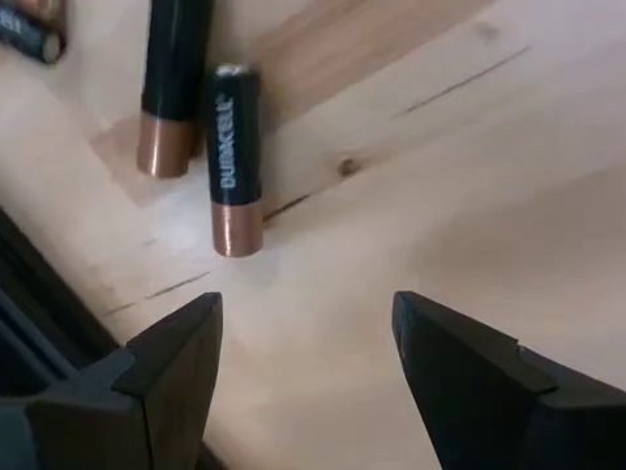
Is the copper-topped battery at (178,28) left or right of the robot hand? left
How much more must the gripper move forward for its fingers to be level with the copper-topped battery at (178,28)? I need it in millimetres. approximately 10 mm
